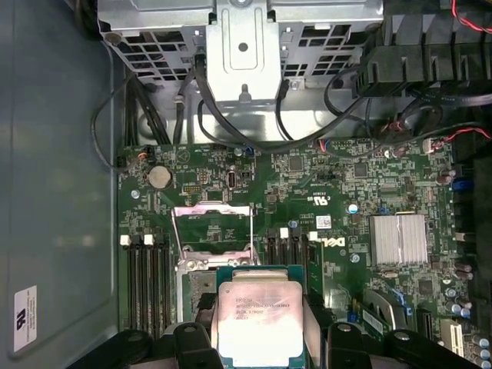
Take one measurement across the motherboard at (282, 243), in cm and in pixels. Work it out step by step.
Actual size ≈ 29.5 cm
Endpoints: (119, 237), (458, 251)
Size in the image = √((458 − 119)² + (251 − 237)²) = 339 px
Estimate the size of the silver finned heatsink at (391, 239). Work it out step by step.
Actual size ≈ 4.6 cm
Endpoints: (371, 240), (426, 238)
Size in the image = √((426 − 371)² + (240 − 238)²) = 55 px
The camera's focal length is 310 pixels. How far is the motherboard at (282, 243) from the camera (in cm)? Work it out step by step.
Distance from the camera = focal length × actual size ÷ size in the image = 310 × 29.5 ÷ 339 = 27.0 cm
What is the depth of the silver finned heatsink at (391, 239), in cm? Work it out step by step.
Distance from the camera = focal length × actual size ÷ size in the image = 310 × 4.6 ÷ 55 = 25.9 cm
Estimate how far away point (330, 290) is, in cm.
26.8
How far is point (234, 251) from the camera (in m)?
0.262
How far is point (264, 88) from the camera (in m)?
0.197
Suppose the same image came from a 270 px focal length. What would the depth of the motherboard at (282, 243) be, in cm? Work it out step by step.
Distance from the camera = focal length × actual size ÷ size in the image = 270 × 29.5 ÷ 339 = 23.5 cm
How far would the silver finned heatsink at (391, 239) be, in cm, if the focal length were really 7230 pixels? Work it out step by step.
Distance from the camera = focal length × actual size ÷ size in the image = 7230 × 4.6 ÷ 55 = 604.7 cm
